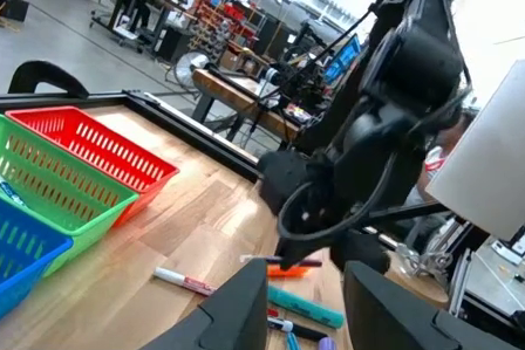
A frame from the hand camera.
Q1. What's the move from fingertips to the red basket seen at column 60, row 123, per gripper axis? Answer in centimetres. Answer in JSON. Positive means right and up and forward.
A1. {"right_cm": -26.8, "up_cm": 0.4, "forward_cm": 35.6}

Q2. what correction lines the end effector up with the teal marker seen at column 281, row 297? horizontal and vertical
Answer in centimetres. Answer in JSON. Use signs: + is right and up.
A2. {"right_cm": -0.7, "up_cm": -18.6}

Q3. How far is the green basket seen at column 76, row 199 displaced sideways from the gripper fingers? Answer in centimetres. Answer in JSON. Count right as positive.
A3. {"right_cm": -20.8}

Q4. how far do I still have to push forward to be even with the green basket seen at column 76, row 199
Answer in centimetres. Answer in JSON.
A4. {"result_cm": 25.5}

Q5. How deep is the teal marker seen at column 281, row 297 relative to the fingertips, in the gripper's pointing direction? Answer in centimetres. Answer in JSON.
A5. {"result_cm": 28.4}

